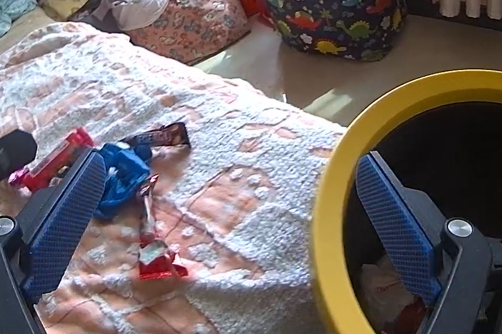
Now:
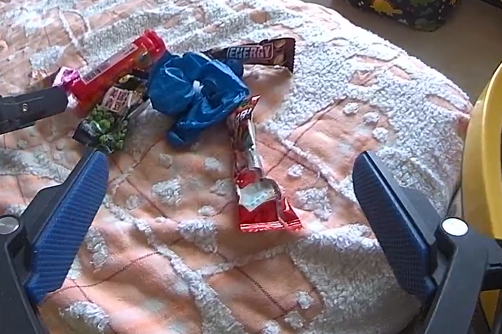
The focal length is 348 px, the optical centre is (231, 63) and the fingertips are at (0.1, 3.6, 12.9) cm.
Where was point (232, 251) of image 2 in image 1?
[144, 296]
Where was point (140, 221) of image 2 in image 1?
[77, 278]
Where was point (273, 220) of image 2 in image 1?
[165, 271]
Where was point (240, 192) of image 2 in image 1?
[141, 251]
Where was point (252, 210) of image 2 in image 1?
[148, 264]
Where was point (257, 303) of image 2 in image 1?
[164, 333]
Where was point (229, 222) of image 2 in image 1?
[138, 274]
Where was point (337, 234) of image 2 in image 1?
[220, 278]
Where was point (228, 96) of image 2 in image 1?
[134, 178]
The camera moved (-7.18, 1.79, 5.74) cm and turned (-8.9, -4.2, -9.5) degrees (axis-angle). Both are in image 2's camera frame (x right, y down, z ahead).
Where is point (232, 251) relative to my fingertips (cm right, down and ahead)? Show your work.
Same point in image 1: (144, 296)
Lens distortion: too large to triangulate
Estimated depth ~ 17.2 cm
Right of the camera ~ 0.1 cm
Down from the camera ~ 10.4 cm
Offset = (right, down, depth) - fingertips = (0.1, 10.4, 17.2) - (0.1, 3.6, 12.9) = (0.0, 6.8, 4.3) cm
Between the fingers? no
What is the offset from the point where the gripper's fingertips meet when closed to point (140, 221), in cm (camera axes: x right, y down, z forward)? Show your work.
Same point in image 1: (77, 278)
Lens distortion: too large to triangulate
Estimated depth ~ 18.4 cm
Right of the camera ~ -5.4 cm
Down from the camera ~ 9.3 cm
Offset = (right, down, depth) - fingertips = (-5.4, 9.3, 18.4) - (0.1, 3.6, 12.9) = (-5.5, 5.7, 5.5) cm
Between the fingers? no
